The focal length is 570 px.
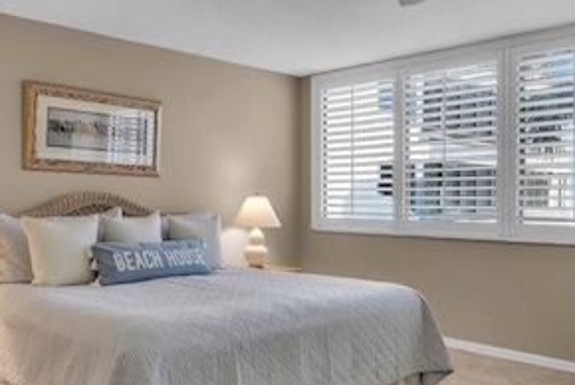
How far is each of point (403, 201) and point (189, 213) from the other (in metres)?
1.91

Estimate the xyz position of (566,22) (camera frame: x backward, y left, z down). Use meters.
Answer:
(-4.37, -1.92, -1.19)

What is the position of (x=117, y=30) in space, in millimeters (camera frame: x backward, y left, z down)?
(-4115, 1275, -1202)

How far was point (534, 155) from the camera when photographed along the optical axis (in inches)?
180

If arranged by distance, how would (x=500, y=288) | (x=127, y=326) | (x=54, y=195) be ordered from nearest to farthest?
(x=127, y=326), (x=54, y=195), (x=500, y=288)

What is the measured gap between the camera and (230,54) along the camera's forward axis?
194 inches

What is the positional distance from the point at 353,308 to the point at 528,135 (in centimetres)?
237

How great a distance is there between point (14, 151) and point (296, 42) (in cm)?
233

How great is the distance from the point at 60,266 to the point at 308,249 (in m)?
3.10

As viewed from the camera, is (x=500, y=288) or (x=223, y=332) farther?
(x=500, y=288)

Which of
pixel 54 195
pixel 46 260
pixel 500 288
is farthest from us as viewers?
pixel 500 288

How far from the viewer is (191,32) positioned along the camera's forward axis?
425 centimetres

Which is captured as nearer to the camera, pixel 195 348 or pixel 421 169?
pixel 195 348

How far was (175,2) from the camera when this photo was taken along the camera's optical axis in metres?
3.58

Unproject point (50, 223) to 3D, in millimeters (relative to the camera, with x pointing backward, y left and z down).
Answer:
(-3361, 1480, 192)

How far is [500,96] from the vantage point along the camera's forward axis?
4723 millimetres

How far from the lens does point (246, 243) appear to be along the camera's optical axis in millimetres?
5327

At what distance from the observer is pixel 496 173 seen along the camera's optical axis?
4738mm

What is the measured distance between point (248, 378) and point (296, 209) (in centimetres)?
363

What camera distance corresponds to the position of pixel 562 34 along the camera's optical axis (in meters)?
4.44

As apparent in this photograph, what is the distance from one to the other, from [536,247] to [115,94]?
337 cm

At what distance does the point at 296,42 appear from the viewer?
15.2 ft
